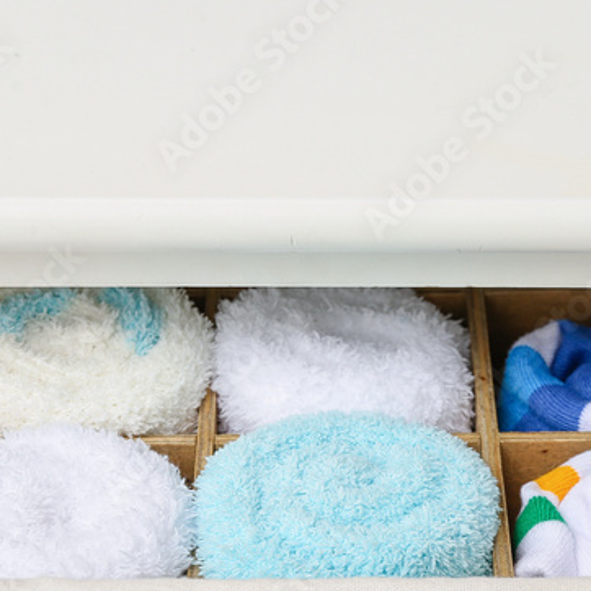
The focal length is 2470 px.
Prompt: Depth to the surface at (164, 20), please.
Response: 71.3 centimeters

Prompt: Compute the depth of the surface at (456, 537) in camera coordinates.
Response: 66.0 centimeters

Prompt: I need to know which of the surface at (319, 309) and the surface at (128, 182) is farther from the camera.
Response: the surface at (319, 309)

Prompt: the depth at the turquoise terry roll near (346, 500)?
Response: 66.5 centimeters

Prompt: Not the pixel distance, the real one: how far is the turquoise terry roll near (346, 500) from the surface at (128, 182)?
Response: 10.3 centimeters

